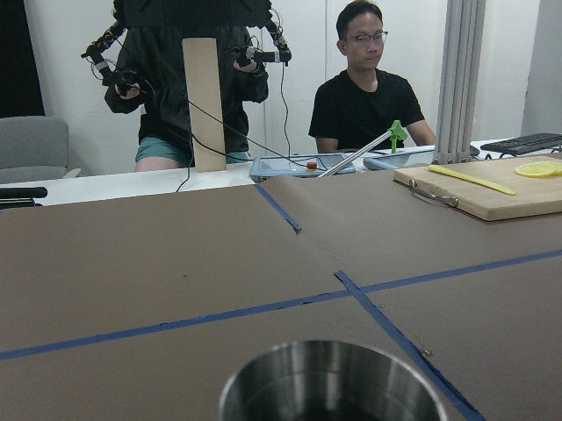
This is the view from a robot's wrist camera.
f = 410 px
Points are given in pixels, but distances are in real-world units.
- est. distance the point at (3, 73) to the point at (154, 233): 2.069 metres
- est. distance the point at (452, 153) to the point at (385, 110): 1.039 metres
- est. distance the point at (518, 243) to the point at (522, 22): 2.463 metres
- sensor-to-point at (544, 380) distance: 0.255 metres
